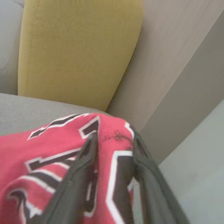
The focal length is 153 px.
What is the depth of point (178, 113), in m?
0.443
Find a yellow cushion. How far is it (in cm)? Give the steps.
Location: (78, 49)
Endpoints: (19, 47), (132, 56)
Size in pixels = √((132 - 19)² + (56 - 47)²) = 113 px
Real size ≈ 30.8 cm
Depth = focal length · real size / size in pixels = 153 · 30.8 / 113 = 41.7 cm
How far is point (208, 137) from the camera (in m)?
0.493
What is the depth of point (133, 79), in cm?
48.4
